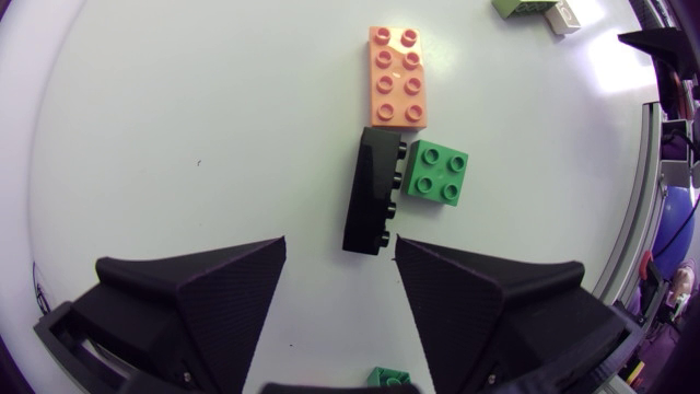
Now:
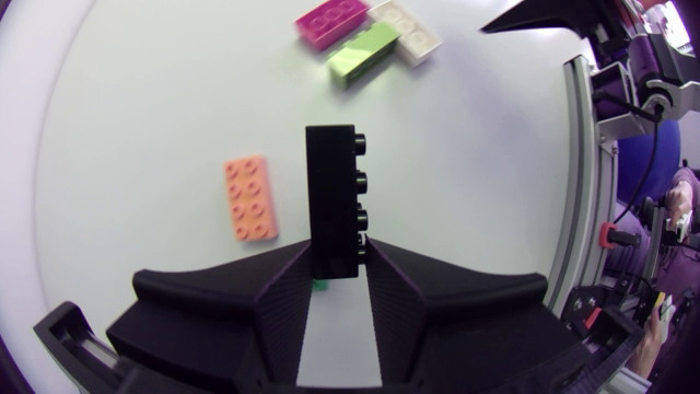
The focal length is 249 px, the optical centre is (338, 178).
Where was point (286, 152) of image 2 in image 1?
[441, 40]
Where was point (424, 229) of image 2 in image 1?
[544, 178]
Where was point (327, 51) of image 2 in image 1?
out of view
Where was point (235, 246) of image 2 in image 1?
[344, 118]
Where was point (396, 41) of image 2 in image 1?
[551, 4]
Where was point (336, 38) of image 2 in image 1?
out of view
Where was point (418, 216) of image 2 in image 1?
[543, 162]
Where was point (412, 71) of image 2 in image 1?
[553, 37]
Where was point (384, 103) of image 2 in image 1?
[532, 47]
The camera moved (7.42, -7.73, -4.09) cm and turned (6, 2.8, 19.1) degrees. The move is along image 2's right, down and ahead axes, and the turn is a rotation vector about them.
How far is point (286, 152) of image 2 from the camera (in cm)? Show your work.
In image 1: (441, 40)
Lens distortion: too large to triangulate
Depth ≈ 19.7 cm
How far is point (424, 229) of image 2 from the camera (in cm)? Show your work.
In image 1: (544, 178)
Lens distortion: too large to triangulate
Depth ≈ 19.3 cm
